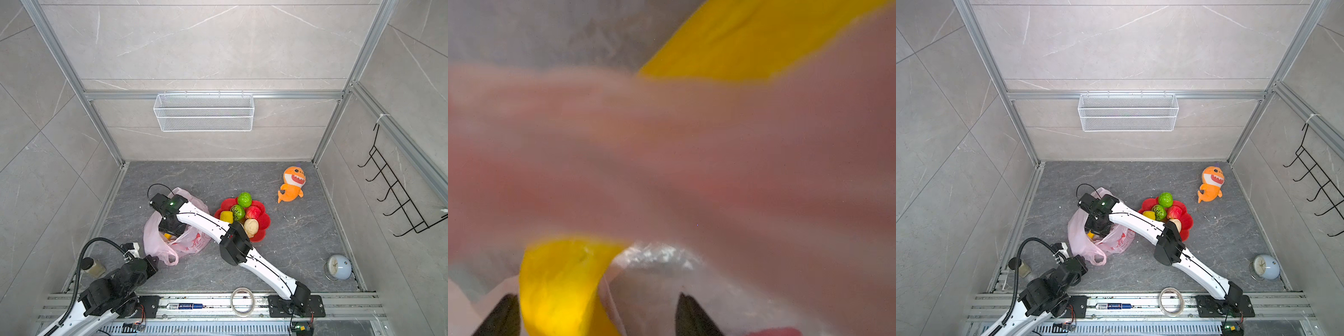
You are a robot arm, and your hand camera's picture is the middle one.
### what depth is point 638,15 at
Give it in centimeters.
7.7 cm

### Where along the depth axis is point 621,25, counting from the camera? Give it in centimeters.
7.8 cm

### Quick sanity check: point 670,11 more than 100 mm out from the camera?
no

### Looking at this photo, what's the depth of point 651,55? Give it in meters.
0.082 m

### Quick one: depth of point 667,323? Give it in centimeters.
14.4 cm

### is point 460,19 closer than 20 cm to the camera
yes

